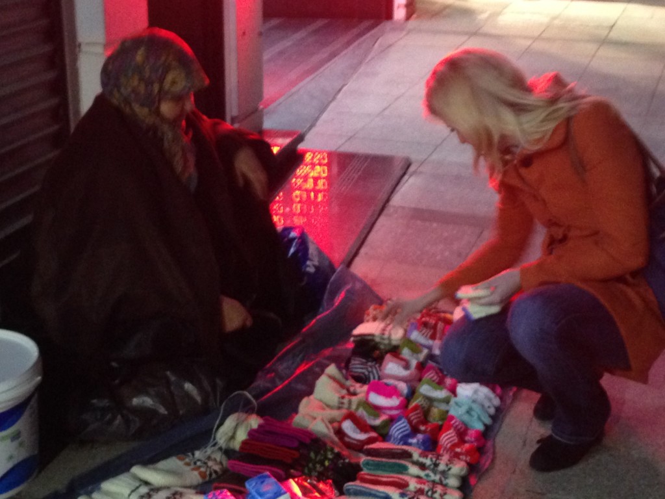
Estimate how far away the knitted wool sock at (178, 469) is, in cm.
279.5
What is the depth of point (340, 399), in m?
3.20
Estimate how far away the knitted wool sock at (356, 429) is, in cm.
299.6
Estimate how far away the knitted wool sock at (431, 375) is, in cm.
331.4
